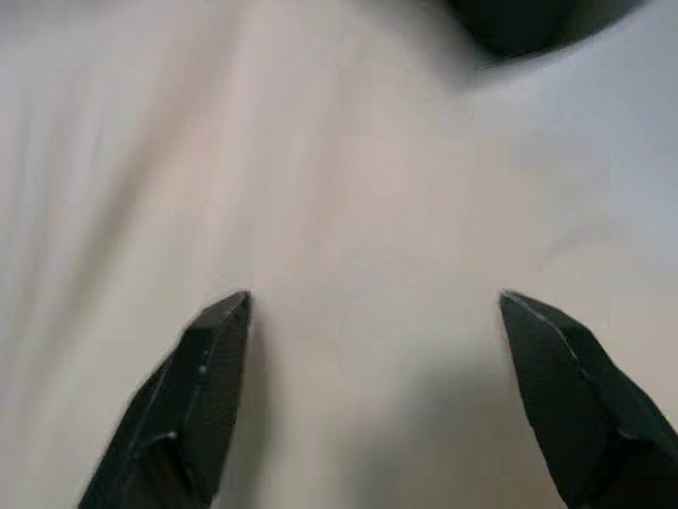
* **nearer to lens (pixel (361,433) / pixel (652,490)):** pixel (652,490)
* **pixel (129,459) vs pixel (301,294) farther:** pixel (301,294)
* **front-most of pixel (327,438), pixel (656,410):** pixel (656,410)
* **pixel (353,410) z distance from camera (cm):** 11
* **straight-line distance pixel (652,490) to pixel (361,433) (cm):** 6
